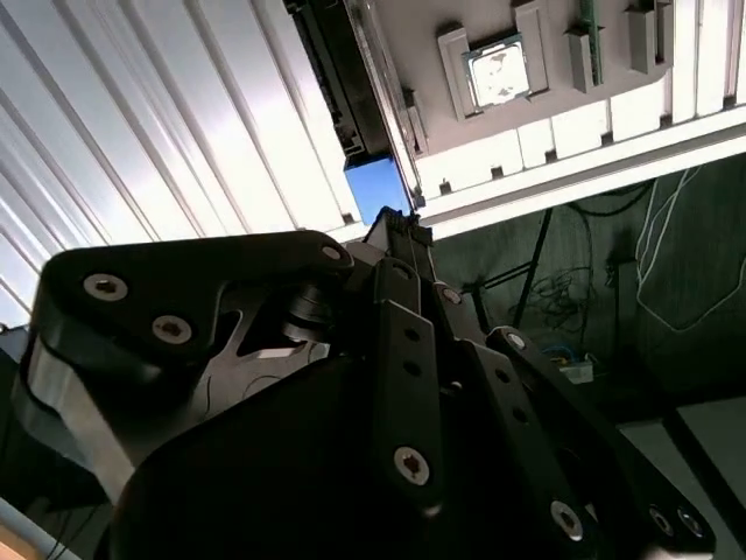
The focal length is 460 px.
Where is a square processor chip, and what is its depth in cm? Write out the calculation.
Pixel: (495, 67)
Edge pixels: (490, 46), (504, 102)
Span in pixels = sqrt((504 - 490)^2 + (102 - 46)^2) = 58 px
Physical span: about 3.5 cm
Depth = focal length * physical span / span in pixels = 460 * 3.5 / 58 = 27.8 cm
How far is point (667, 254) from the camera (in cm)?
134.0
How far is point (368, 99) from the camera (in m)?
0.170
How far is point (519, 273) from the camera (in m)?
1.279
